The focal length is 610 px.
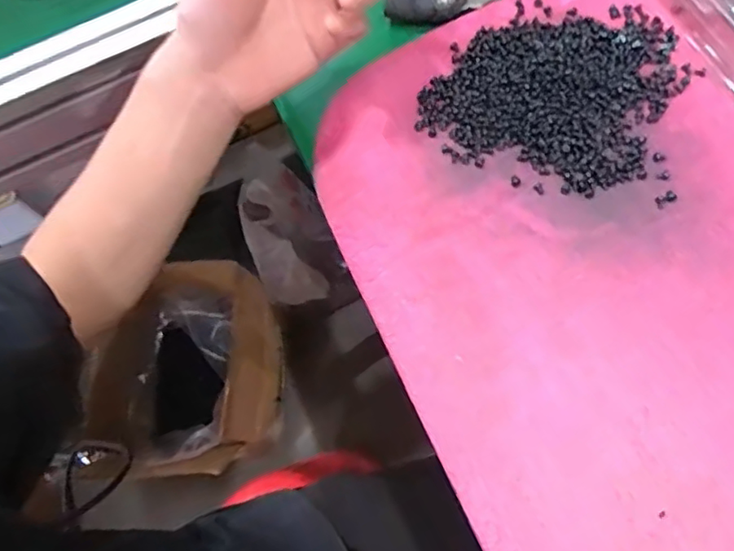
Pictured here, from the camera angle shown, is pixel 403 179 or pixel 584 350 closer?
pixel 584 350

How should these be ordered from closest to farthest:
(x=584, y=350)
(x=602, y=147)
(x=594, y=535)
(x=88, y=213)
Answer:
(x=594, y=535) → (x=584, y=350) → (x=602, y=147) → (x=88, y=213)

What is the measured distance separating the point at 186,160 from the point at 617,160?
0.806ft

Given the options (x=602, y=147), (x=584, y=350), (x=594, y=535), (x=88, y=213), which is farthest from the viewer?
(x=88, y=213)

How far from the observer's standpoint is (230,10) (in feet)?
0.99

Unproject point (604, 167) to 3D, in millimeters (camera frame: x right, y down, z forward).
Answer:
(133, -61, 333)

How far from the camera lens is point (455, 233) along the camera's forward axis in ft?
1.10

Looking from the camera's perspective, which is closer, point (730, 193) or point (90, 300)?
point (730, 193)

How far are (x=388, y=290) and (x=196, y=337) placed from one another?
0.78 m

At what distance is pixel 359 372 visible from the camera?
3.742 feet

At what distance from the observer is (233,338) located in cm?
99.7

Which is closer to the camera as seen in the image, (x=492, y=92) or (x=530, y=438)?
(x=530, y=438)

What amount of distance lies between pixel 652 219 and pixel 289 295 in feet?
2.49

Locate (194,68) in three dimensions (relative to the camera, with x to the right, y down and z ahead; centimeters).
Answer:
(-8.7, -10.5, 30.9)

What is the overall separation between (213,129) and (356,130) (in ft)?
0.28

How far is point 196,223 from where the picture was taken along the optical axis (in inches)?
62.99

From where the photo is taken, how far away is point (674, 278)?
0.31 metres

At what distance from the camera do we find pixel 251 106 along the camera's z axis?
340mm

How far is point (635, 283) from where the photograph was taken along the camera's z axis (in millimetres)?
312

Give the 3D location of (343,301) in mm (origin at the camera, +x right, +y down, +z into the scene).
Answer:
(-44, 49, 1172)

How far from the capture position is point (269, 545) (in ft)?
1.50

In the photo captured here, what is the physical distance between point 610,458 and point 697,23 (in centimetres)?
26.3

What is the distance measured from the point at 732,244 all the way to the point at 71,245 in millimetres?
384
